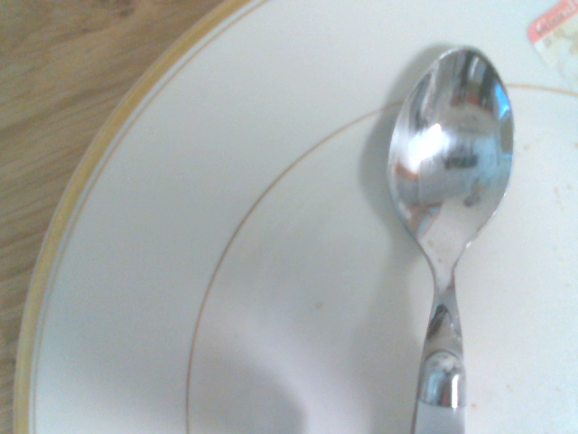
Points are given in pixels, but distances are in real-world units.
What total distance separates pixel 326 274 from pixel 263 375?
33 millimetres

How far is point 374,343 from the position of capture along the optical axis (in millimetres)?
152

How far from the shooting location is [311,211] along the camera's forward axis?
150mm

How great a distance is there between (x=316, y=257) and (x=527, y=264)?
0.186ft

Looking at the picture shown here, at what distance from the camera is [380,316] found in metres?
0.152

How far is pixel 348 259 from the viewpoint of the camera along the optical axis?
0.497 feet

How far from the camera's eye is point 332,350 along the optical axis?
0.499 feet

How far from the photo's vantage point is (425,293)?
152mm

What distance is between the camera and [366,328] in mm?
152

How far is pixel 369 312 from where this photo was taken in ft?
0.498

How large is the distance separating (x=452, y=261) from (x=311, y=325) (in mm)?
42

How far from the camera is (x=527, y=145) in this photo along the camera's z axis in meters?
0.147

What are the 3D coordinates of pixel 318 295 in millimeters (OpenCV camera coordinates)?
(8, 23, 152)

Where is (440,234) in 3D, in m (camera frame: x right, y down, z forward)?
(0.039, 0.006, 0.143)

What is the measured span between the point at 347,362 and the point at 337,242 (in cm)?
3.3

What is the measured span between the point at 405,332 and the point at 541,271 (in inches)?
1.56

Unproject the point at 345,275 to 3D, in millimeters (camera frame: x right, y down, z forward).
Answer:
(15, 18, 152)
